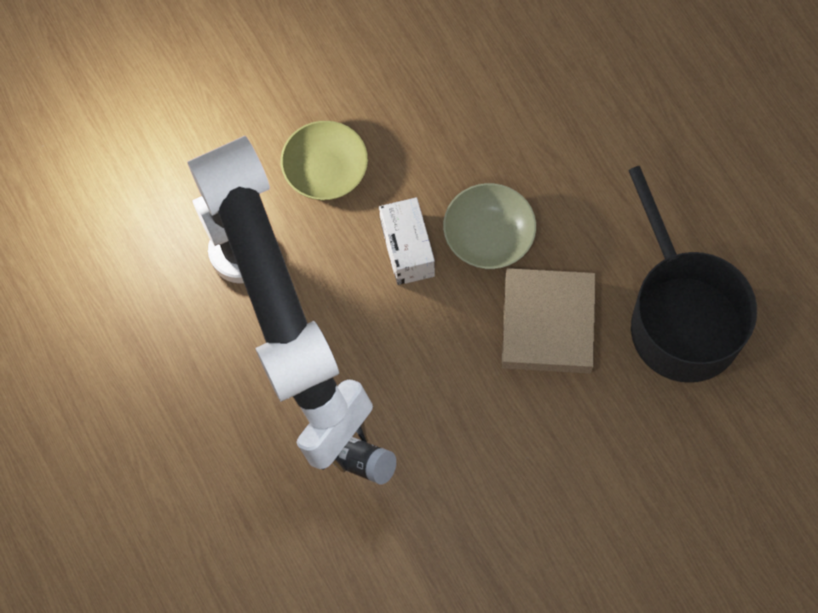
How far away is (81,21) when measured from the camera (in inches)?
113.25

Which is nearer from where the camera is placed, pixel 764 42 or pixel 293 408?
pixel 293 408

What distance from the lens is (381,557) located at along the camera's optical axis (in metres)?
2.52

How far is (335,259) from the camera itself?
8.878 ft

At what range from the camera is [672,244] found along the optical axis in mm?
2587

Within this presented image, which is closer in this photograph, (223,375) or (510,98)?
(223,375)

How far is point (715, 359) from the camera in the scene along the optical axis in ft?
8.63

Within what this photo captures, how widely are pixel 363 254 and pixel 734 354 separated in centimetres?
67.1

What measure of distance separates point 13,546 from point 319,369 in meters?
0.74

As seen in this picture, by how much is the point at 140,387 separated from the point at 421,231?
0.56 m

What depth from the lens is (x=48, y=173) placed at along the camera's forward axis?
2770mm

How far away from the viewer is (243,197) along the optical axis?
2143mm

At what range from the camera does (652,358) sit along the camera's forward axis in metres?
2.59

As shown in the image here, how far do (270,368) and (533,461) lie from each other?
2.109 ft

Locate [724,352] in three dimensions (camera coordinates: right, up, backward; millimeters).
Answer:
(546, -79, -2635)

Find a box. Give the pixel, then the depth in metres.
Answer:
(549, 321), 2.620 metres

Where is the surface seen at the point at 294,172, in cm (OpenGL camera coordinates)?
(-20.7, 24.3, -275.1)

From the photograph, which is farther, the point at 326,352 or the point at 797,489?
the point at 797,489
